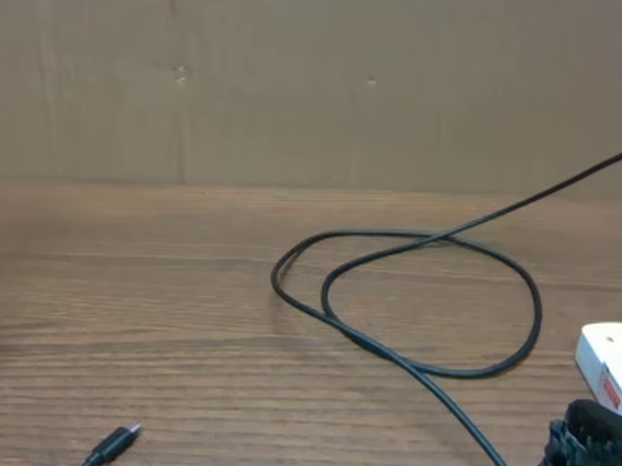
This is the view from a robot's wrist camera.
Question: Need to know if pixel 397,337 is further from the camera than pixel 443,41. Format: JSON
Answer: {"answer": false}

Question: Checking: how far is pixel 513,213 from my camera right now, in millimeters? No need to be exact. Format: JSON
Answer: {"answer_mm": 590}

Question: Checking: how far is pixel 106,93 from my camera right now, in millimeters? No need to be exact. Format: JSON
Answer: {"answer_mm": 604}

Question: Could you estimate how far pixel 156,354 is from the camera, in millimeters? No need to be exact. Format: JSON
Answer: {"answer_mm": 394}

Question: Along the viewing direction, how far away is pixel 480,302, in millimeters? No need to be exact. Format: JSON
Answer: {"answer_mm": 457}

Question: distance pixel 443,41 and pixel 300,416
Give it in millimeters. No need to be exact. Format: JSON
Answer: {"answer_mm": 379}

